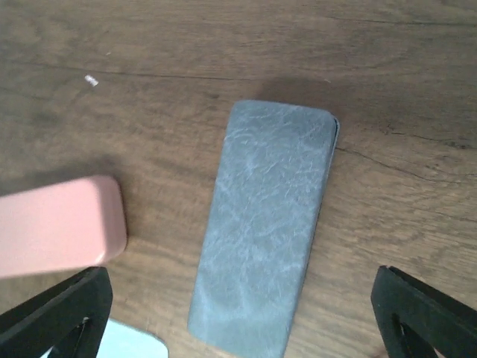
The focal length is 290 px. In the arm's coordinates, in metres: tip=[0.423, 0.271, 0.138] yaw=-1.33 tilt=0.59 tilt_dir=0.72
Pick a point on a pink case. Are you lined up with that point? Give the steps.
Pink case: pixel (67, 225)
Going straight down, the gripper lands at: (282, 247)
Gap right in the picture ≈ -0.168 m
Gap up in the picture ≈ 0.008 m
Picture right, in the arm's axes = (cos(yaw), sin(yaw)) = (cos(-1.33), sin(-1.33)) = (0.238, -0.971)
Picture up, in the arm's axes = (-sin(yaw), cos(yaw)) = (0.971, 0.238)
Move = gap right × picture right + gap up × picture up = -0.168 × (0.238, -0.971) + 0.008 × (0.971, 0.238) = (-0.032, 0.165) m
Goal = tip + move = (0.423, 0.271) + (-0.032, 0.165) = (0.391, 0.436) m
Length of the move = √((-0.032)² + 0.165²) = 0.168 m
Lined up (within 0.02 m)? 0.168 ≥ 0.02, so no
